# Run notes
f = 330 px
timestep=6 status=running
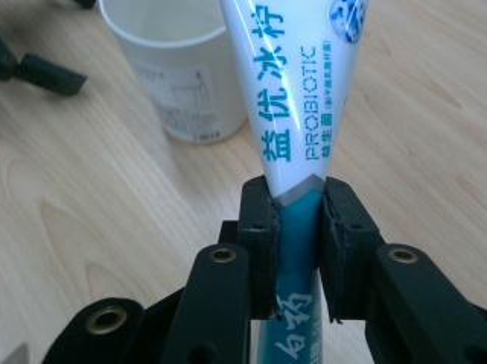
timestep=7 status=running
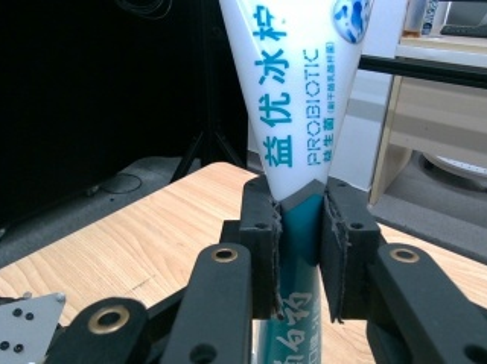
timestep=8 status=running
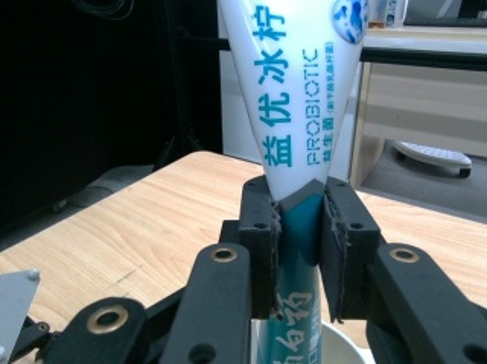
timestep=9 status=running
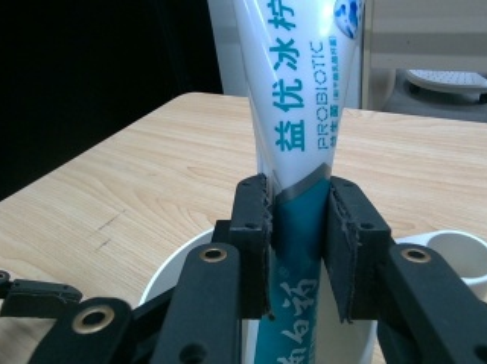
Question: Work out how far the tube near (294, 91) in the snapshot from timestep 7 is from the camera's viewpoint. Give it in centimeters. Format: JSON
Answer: {"value_cm": 7.9}

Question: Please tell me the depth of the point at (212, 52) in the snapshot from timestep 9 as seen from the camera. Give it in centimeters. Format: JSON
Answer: {"value_cm": 137.5}

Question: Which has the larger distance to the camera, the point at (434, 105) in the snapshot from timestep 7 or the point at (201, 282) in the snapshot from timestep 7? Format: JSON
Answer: {"value": "point at (434, 105) in the snapshot from timestep 7"}

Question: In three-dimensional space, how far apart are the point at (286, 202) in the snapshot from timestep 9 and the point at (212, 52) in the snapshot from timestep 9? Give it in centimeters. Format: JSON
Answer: {"value_cm": 140.2}

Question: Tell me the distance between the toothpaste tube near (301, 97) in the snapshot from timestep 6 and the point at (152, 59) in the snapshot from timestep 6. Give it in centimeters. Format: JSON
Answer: {"value_cm": 10.7}

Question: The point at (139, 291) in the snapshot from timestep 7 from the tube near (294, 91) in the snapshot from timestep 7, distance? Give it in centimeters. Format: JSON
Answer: {"value_cm": 35.1}

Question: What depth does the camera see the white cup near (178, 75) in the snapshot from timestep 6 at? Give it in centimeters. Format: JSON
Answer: {"value_cm": 16.8}

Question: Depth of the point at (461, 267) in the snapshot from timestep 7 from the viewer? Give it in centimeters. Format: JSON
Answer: {"value_cm": 38.5}

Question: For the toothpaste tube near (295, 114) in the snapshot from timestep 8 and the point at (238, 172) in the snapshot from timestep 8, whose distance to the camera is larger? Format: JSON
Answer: {"value": "point at (238, 172) in the snapshot from timestep 8"}

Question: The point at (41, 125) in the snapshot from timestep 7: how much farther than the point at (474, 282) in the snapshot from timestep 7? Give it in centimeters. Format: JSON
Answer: {"value_cm": 89.1}

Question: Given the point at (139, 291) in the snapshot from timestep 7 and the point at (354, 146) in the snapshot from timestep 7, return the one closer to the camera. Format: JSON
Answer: {"value": "point at (139, 291) in the snapshot from timestep 7"}

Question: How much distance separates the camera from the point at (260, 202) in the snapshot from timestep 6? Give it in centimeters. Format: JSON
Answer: {"value_cm": 8.8}

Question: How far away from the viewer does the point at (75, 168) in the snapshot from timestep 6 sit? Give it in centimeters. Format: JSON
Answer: {"value_cm": 23.9}

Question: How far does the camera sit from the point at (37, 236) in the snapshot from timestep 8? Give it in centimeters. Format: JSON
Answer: {"value_cm": 40.2}

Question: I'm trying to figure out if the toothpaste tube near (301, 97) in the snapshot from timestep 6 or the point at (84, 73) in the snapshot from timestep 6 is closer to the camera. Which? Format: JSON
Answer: {"value": "toothpaste tube near (301, 97) in the snapshot from timestep 6"}

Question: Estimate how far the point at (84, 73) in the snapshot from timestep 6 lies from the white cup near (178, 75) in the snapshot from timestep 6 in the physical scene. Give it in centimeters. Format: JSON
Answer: {"value_cm": 15.2}

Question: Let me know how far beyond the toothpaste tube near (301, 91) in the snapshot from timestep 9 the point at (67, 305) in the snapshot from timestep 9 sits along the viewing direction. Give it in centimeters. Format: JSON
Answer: {"value_cm": 14.3}

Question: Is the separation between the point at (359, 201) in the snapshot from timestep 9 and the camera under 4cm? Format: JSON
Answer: {"value": false}

